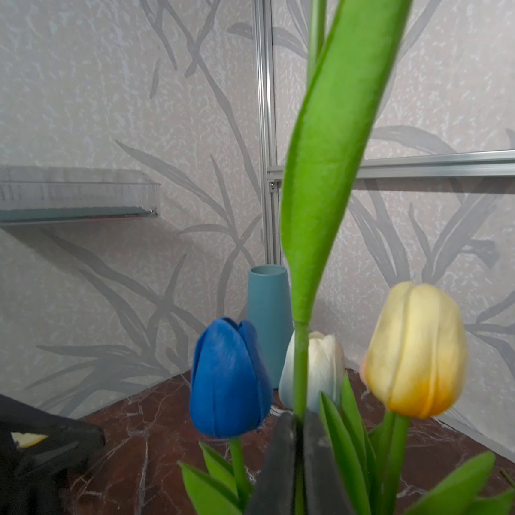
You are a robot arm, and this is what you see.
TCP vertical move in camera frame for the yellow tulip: Up.
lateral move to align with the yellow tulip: Right by 3.9 centimeters.
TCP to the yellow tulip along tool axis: 1.0 centimeters.
